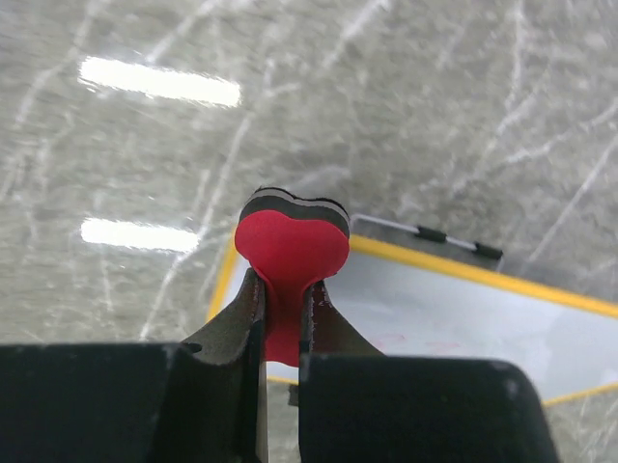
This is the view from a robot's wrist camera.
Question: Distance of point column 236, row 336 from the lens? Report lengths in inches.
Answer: 3

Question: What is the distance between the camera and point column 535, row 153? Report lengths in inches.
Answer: 13

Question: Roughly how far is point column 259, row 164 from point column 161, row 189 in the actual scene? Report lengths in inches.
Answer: 3

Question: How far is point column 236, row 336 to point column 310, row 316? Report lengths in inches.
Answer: 1

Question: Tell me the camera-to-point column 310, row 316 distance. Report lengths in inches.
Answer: 4

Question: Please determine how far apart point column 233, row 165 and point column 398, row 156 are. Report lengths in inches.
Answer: 5

